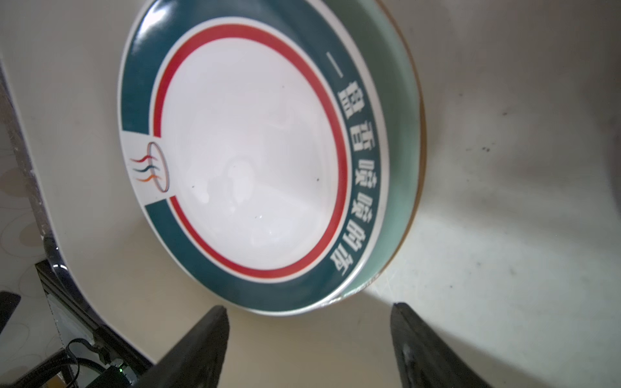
Could you estimate how far the green-rimmed plate at [249, 148] is from the fingertips of the gripper?
~3.6 inches.
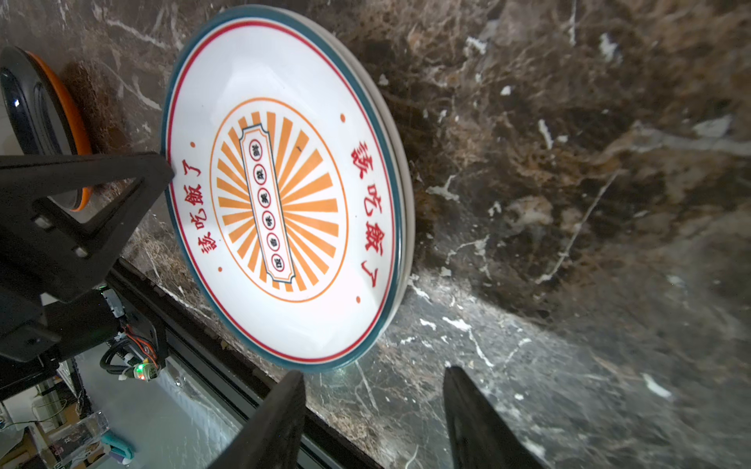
Could you estimate how far the plate at [284, 191] is from the fingertips of the gripper?
~4.0 inches.
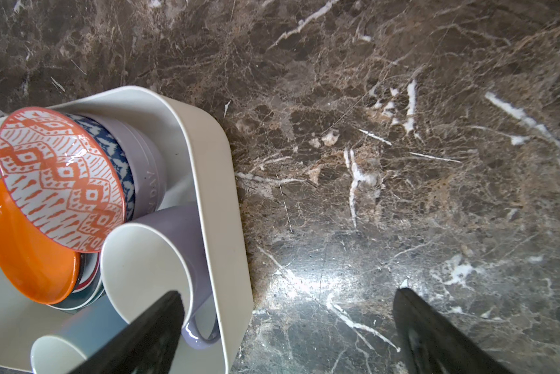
Could you estimate how far the lavender bowl at [149, 165] is from the fingertips of the gripper?
~7.1 inches.
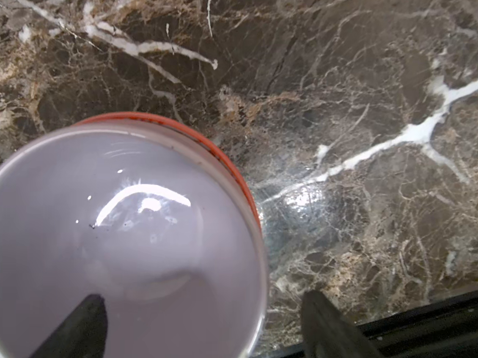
Could you estimate how far the lavender bowl at [107, 237] is from the fingertips of the gripper?
~2.9 inches.
